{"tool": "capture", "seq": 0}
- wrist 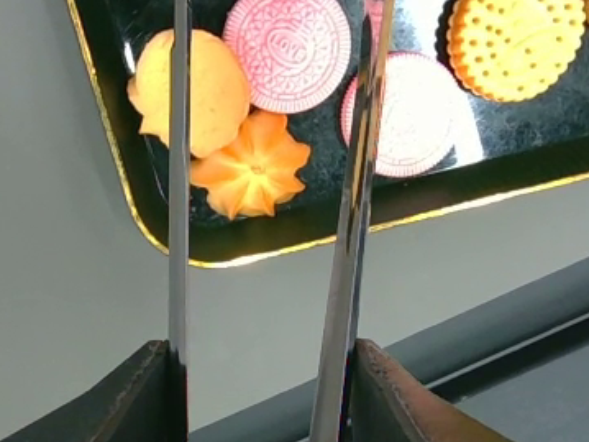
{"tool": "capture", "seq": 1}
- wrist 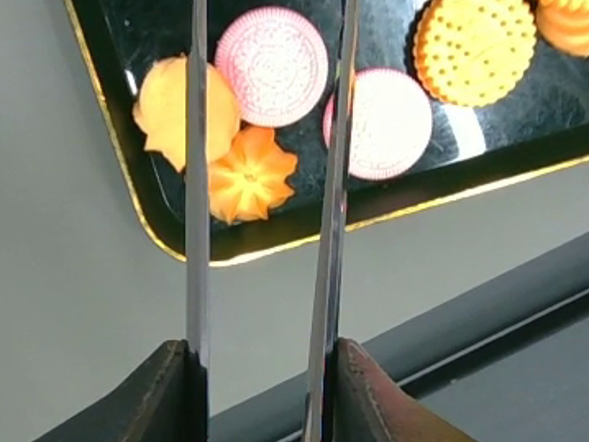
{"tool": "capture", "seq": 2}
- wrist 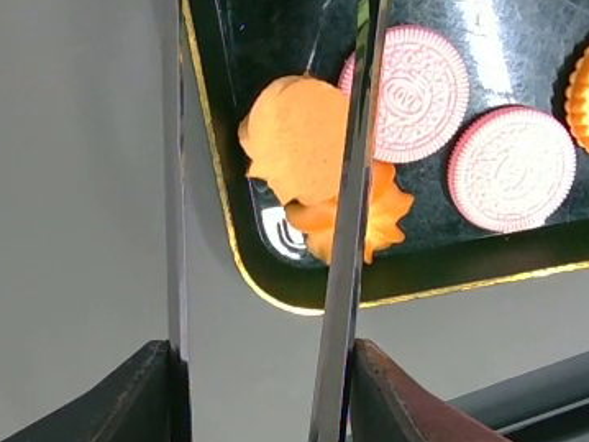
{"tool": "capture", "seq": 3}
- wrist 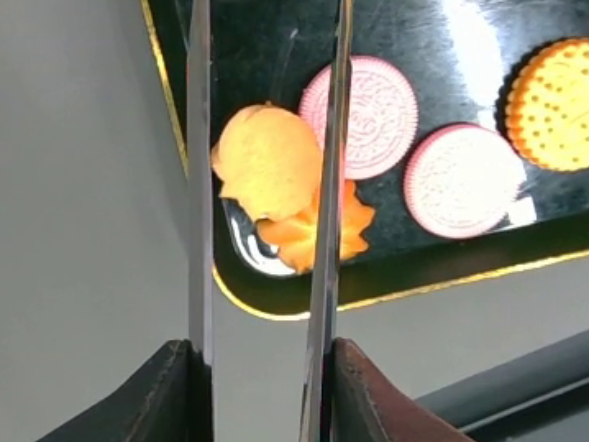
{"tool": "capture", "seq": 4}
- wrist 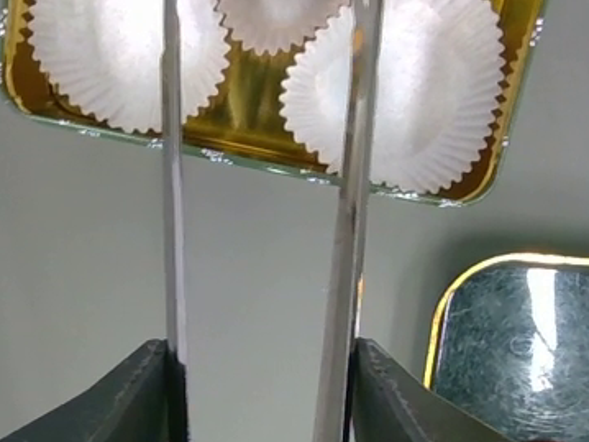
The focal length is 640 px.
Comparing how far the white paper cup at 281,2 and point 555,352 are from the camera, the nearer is the white paper cup at 281,2.
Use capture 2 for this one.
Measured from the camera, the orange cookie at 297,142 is 21.2cm away.
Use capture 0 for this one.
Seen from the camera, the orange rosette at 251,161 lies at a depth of 22.9cm.
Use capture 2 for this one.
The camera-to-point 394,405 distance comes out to 10.3cm.
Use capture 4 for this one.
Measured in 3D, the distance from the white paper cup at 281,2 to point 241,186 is 7.7cm.
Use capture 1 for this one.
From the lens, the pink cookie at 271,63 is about 25.4cm away.
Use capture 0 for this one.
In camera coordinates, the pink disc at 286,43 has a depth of 22.4cm.
